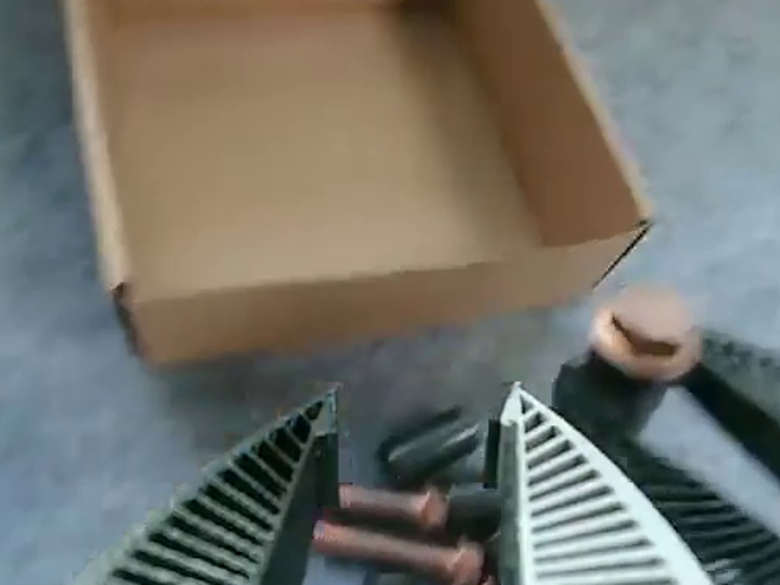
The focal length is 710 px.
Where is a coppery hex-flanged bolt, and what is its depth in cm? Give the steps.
Pixel: (646, 333)
Edges: (646, 287), (646, 379)
Size in pixels = 379 - 287 = 92 px
Real size ≈ 1.8 cm
Distance = focal length * real size / size in pixels = 710 * 1.8 / 92 = 13.9 cm
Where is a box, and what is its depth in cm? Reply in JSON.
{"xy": [349, 139], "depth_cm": 32.3}
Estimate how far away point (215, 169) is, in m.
0.304
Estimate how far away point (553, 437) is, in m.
0.111
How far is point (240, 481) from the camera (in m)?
0.103
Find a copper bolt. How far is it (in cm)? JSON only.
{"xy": [457, 566], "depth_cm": 22.9}
